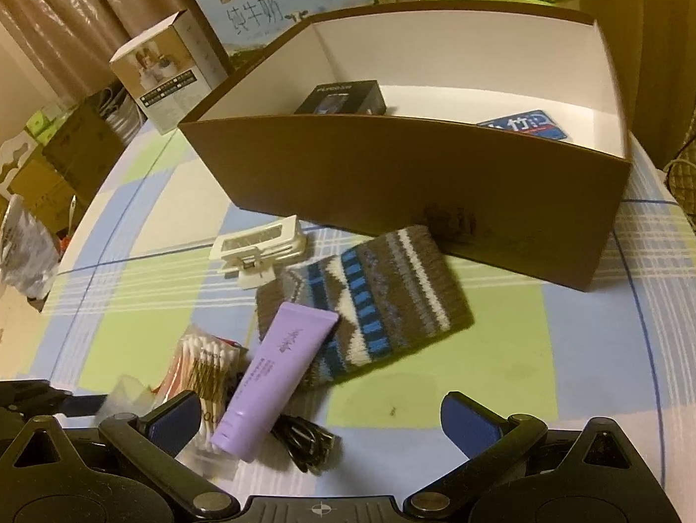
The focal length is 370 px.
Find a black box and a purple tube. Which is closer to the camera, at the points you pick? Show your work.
Black box: at (361, 97), depth ≈ 33.9 cm
Purple tube: at (298, 332), depth ≈ 23.8 cm
Comparison: 23.8 < 33.9
Answer: purple tube
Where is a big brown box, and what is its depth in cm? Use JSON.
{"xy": [508, 200], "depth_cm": 18.7}
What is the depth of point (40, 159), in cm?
87.7
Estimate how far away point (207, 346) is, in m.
0.243
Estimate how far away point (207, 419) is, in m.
0.226
